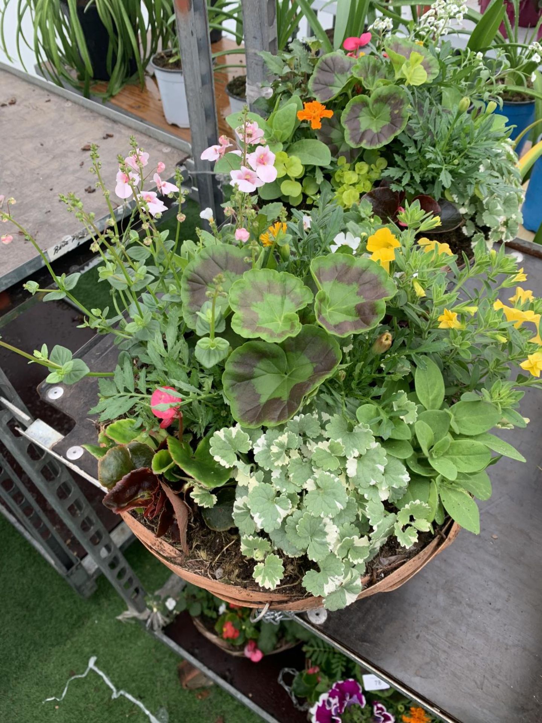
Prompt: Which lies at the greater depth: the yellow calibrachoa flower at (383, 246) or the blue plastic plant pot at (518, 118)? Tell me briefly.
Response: The blue plastic plant pot is the farther one.

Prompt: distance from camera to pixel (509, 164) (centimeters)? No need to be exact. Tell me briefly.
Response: Maybe 83 cm.

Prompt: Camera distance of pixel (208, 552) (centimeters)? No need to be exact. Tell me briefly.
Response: Somewhere near 60 cm.

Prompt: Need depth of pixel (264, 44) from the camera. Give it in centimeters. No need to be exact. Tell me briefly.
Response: Depth: 82 cm.

